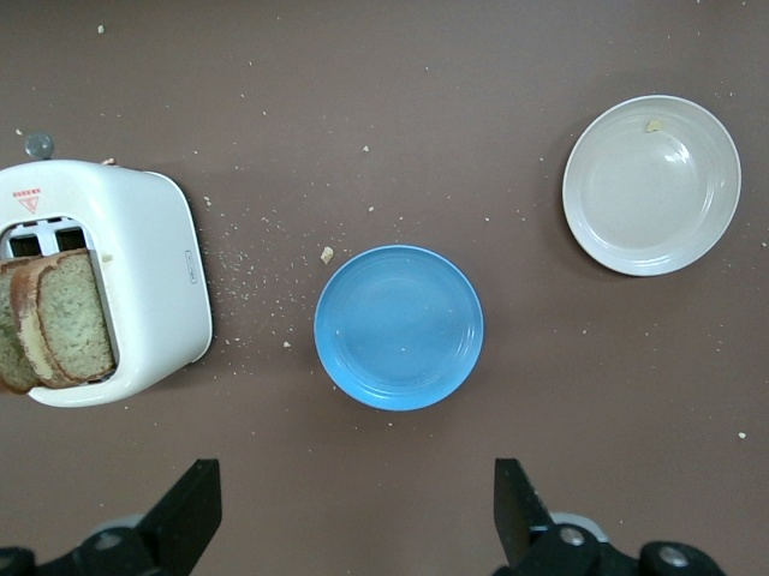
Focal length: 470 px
Right now, the white toaster near (60,204) is 15.1 inches from the gripper tips.
In gripper coordinates, the offset from the fingertips to the slice near (54,294) is 9.8 inches left, 1.7 inches up and 7.8 inches forward.
Taken left-right from the claw, the blue plate near (399,317) is located 0.9 inches right.
